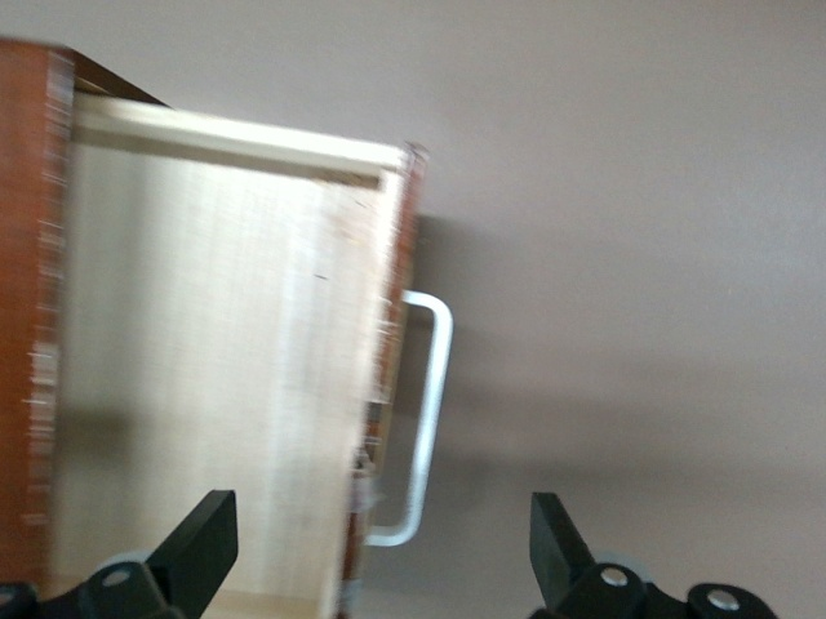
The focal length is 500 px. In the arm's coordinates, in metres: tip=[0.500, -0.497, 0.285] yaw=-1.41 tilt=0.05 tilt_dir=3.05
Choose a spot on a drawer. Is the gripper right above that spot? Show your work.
Drawer: pixel (220, 374)
Where the gripper would land: (409, 339)
Offset right in the picture ~ -0.126 m
Offset up in the picture ~ -0.001 m
Picture right, in the arm's axes = (cos(yaw), sin(yaw)) = (cos(-1.41), sin(-1.41)) = (0.160, -0.987)
Picture up, in the arm's axes = (-sin(yaw), cos(yaw)) = (0.987, 0.160)
Move = offset right * picture right + offset up * picture up = -0.126 * (0.160, -0.987) + (-0.001) * (0.987, 0.160) = (-0.021, 0.124) m
Target = tip + move = (0.500, -0.497) + (-0.021, 0.124) = (0.479, -0.373) m
Distance to move = sqrt((-0.021)**2 + 0.124**2) = 0.126 m
Lined up (within 0.02 m)? 0.126 >= 0.02, so no
